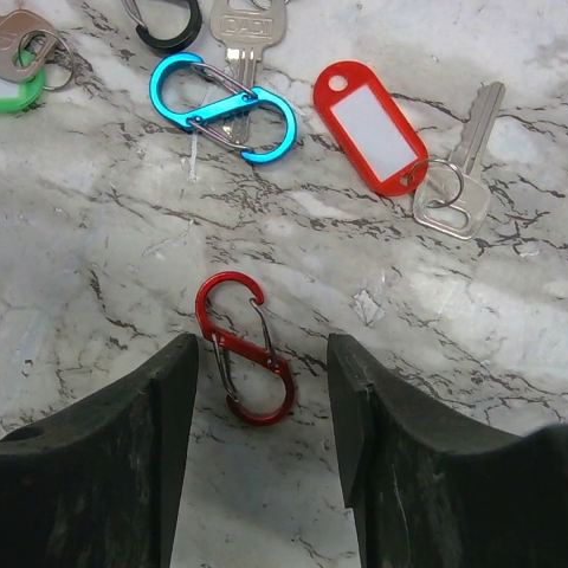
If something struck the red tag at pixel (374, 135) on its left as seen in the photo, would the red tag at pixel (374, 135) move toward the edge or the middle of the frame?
the edge

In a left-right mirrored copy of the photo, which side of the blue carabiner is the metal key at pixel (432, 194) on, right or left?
left

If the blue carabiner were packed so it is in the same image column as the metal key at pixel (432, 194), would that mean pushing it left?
no

